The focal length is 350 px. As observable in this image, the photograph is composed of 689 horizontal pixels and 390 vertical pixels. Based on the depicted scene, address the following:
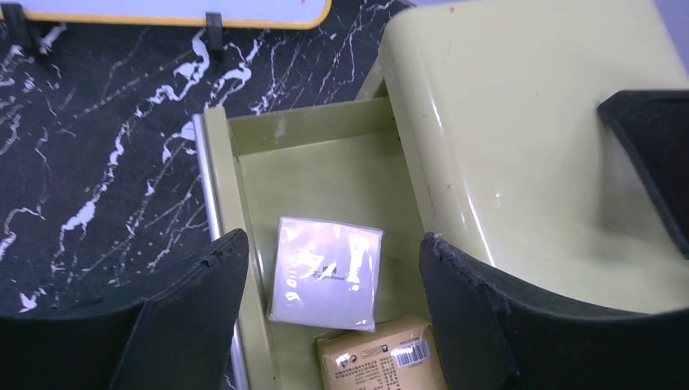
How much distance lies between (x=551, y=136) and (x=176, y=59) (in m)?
0.32

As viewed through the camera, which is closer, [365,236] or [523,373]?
[523,373]

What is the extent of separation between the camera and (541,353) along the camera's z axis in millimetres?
60

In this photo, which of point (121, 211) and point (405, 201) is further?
point (121, 211)

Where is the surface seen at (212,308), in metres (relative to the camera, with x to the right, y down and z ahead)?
(-0.039, 0.034, 0.108)

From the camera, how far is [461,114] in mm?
161

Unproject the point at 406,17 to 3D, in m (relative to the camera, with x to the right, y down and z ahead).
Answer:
(0.034, -0.089, 0.172)

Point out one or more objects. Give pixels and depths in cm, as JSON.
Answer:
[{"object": "white square box", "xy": [327, 272], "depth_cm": 18.5}, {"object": "tan-orange palette", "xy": [380, 357], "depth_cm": 19.0}]

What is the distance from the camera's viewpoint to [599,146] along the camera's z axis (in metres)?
0.16

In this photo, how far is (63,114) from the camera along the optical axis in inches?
11.57

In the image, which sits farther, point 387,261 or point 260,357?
point 387,261

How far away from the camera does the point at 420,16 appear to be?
0.17 meters

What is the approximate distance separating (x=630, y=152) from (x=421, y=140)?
8.8 cm

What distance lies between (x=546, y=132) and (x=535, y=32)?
52 millimetres

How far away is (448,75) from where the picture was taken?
0.17 m

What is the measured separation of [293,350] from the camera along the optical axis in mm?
216

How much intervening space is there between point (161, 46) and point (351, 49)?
188 millimetres

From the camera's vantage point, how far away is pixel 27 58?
0.30 m
